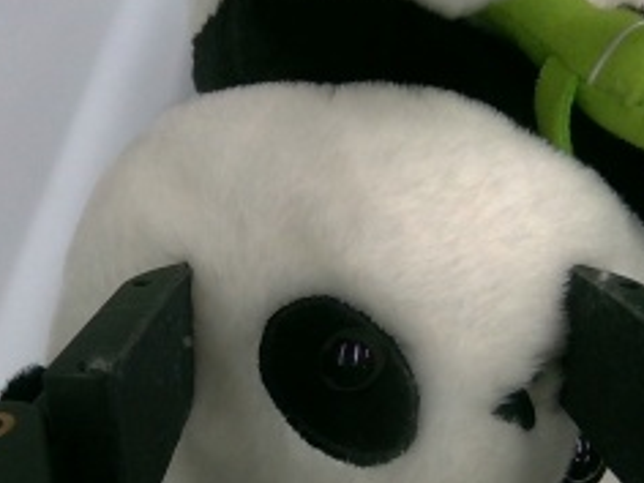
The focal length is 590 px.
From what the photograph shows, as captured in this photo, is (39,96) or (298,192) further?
(39,96)

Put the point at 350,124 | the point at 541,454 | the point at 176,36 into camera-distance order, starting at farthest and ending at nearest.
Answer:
the point at 176,36
the point at 350,124
the point at 541,454

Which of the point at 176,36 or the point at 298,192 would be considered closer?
the point at 298,192

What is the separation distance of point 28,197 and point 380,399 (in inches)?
6.80

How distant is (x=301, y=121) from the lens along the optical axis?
110mm

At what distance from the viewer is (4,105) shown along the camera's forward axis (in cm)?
22.5

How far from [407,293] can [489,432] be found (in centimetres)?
2.4

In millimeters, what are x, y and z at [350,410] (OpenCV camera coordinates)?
(4, 25, 88)

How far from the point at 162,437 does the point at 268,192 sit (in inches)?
1.74

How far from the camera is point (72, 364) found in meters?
0.066

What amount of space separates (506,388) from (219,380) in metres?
0.044

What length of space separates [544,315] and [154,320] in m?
0.055

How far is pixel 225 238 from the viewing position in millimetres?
94

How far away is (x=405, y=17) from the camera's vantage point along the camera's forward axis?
0.118 metres

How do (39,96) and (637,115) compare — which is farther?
(39,96)

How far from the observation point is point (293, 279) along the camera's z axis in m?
0.090

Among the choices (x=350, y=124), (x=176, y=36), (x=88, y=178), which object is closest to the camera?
(x=350, y=124)

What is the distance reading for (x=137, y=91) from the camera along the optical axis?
0.228 metres

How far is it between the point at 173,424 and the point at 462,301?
4.5 cm

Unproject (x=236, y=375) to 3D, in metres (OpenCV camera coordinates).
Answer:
(-0.014, 0.021, 0.093)

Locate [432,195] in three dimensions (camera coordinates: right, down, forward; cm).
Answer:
(1.8, -0.7, 9.4)

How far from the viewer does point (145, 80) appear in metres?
0.230

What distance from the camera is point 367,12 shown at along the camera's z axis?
0.118 m
